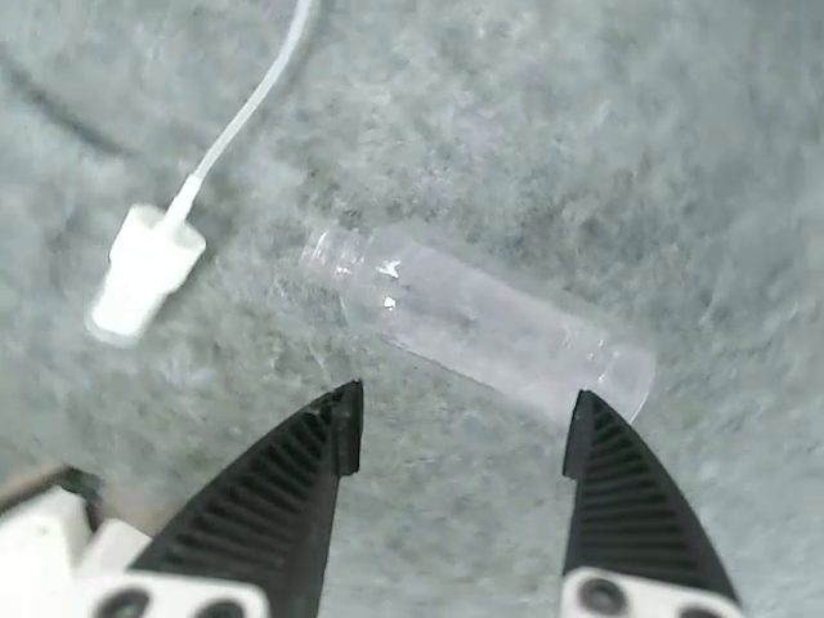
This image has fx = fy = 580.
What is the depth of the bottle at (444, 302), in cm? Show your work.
True span ≈ 14.3 cm
Edge pixels: (309, 238), (645, 397)
Span in pixels = sqrt((645 - 309)^2 + (397 - 238)^2) = 372 px
Depth = focal length * true span / span in pixels = 580 * 14.3 / 372 = 22.3 cm
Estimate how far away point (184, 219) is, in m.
0.189
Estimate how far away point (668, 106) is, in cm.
20.1
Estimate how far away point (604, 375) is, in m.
0.225
